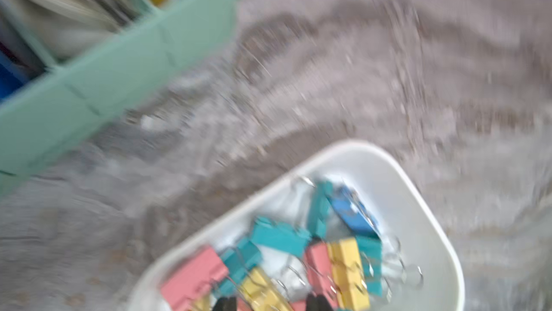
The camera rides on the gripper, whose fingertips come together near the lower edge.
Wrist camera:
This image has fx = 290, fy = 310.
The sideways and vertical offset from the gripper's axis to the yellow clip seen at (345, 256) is 6.2cm to the right and 10.0cm down.
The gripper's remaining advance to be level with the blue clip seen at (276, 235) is 13.2cm.
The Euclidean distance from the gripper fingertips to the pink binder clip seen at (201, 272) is 16.2cm.
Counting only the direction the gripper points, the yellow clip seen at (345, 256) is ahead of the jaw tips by 11.2cm.
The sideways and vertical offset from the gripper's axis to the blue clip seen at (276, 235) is 0.5cm to the right and 9.7cm down.
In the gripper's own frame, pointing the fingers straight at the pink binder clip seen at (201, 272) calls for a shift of 5.7cm to the left and 11.0cm down.
